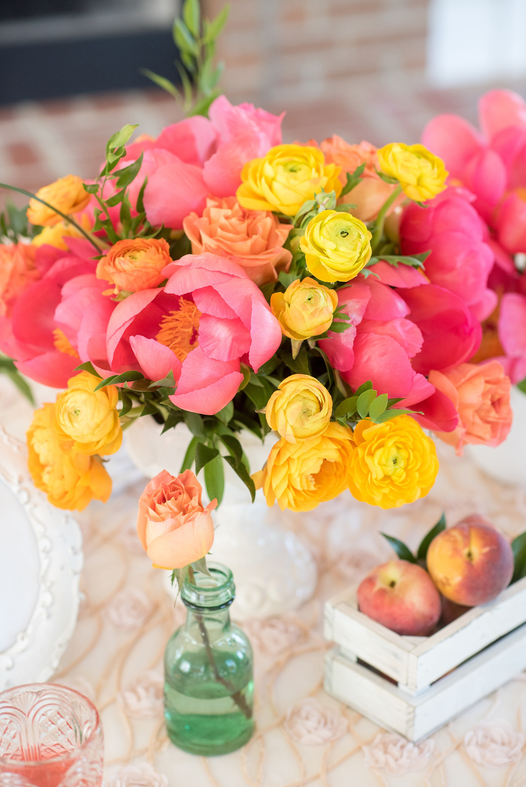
So how far away from us is the peach rose located at (x=241, y=238) in this picture? Measure in centimeters. Answer: 88.6
What's the distance from my viewpoint to the pink peony located at (x=195, y=330)? Measure in centimeters. Answer: 91.3
Camera-to-green glass bottle range? Measure in centimeters. Answer: 94.3
